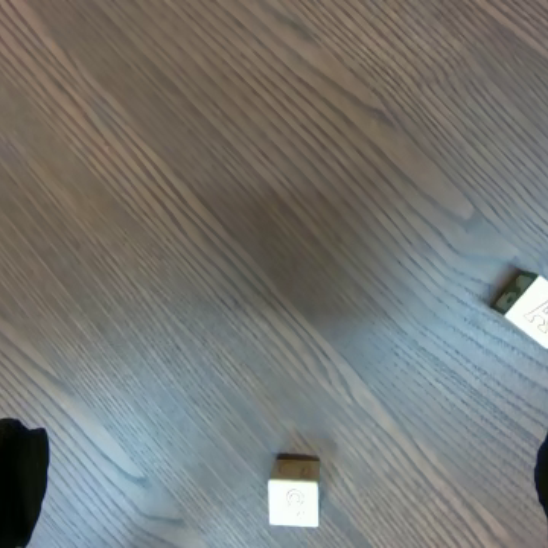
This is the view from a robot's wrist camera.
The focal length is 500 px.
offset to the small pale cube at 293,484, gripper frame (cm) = right: 1.3, then down: 17.6, then forward: 14.5
